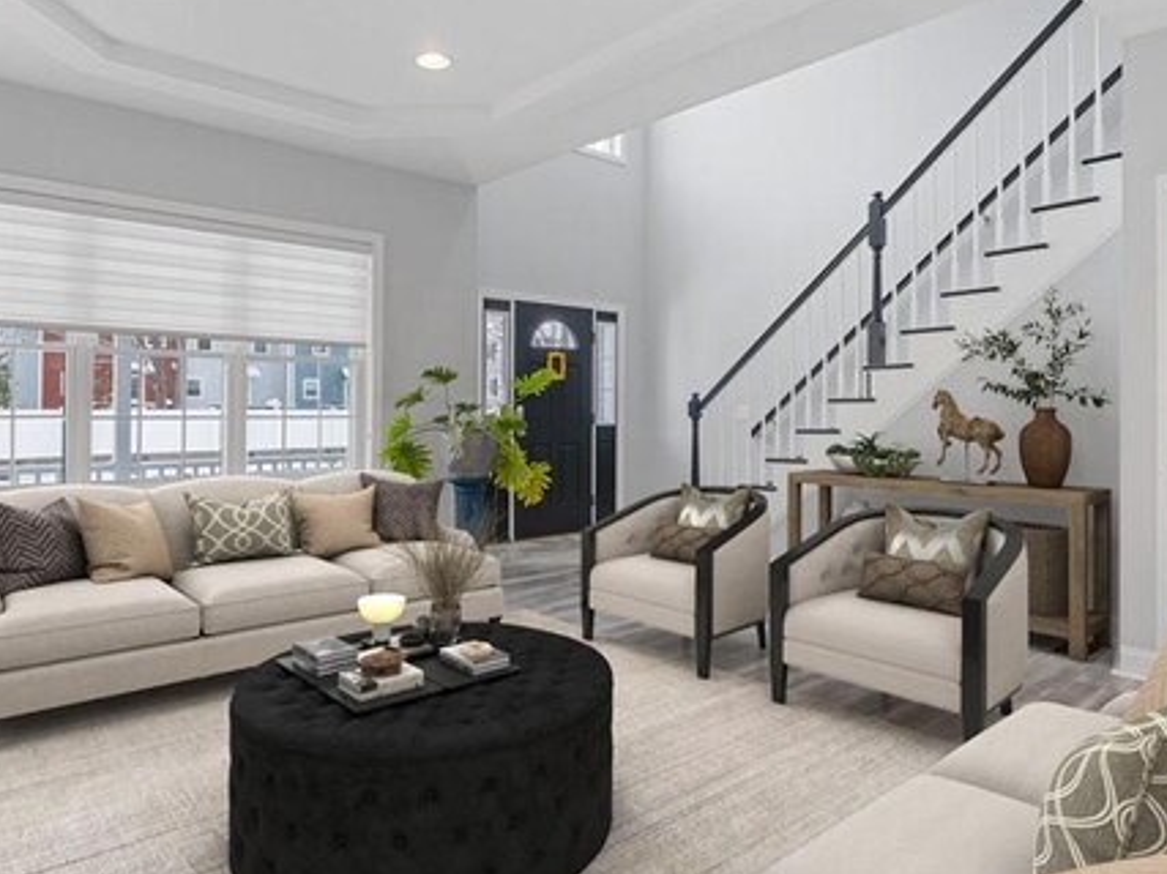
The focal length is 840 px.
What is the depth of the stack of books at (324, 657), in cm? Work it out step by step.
Endpoints: (294, 658), (358, 647)
Physical size ≈ 19.6 cm
Apparent size = √((358 - 294)² + (658 - 647)²) = 65 px
Depth = focal length · physical size / apparent size = 840 · 19.6 / 65 = 253.3 cm
